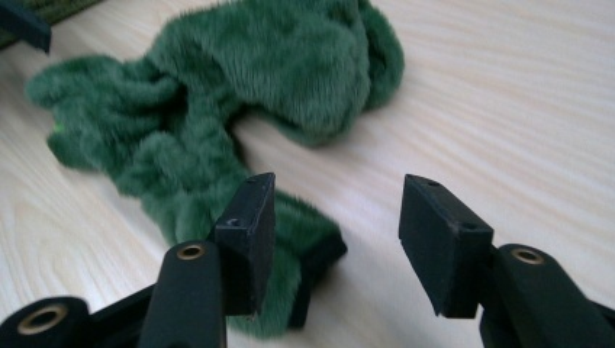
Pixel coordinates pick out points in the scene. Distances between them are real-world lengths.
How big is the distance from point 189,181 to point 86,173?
8.5 cm

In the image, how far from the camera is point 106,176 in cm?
19.9

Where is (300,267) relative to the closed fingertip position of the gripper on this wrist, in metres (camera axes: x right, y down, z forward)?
(-0.011, 0.031, 0.015)

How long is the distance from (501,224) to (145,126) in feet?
0.677

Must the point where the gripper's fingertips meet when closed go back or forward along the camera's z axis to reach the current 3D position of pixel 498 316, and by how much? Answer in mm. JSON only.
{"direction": "back", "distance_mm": 47}

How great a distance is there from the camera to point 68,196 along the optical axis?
0.193m

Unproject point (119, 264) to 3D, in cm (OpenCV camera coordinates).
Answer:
(-9.9, 4.8, 16.6)

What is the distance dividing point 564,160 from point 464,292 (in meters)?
0.151

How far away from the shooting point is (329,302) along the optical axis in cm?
14.7

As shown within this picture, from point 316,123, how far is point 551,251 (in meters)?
0.129

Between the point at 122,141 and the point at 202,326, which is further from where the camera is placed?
the point at 122,141

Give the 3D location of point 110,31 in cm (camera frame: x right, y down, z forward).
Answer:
(-18.5, -13.5, 29.5)

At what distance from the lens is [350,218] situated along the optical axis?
169mm

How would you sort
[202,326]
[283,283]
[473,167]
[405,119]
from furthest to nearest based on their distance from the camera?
1. [405,119]
2. [473,167]
3. [283,283]
4. [202,326]

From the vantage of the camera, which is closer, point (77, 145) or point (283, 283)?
point (283, 283)

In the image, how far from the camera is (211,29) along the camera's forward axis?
175mm

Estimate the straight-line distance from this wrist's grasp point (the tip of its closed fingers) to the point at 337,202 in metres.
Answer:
0.064

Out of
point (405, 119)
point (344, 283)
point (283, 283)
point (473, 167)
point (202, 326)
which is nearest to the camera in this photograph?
point (202, 326)

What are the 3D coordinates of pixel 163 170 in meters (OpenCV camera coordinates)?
(-0.081, -0.002, 0.178)

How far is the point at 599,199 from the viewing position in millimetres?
159

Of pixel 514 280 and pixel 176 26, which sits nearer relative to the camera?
pixel 514 280

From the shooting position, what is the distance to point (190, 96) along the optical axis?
0.194 m

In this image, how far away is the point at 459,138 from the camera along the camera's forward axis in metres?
0.189

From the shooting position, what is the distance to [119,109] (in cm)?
18.9

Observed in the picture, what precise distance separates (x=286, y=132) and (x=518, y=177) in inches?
5.19

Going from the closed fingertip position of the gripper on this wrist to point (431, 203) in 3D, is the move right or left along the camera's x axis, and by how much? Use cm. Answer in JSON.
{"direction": "right", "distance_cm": 2.4}

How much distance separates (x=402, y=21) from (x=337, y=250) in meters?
0.208
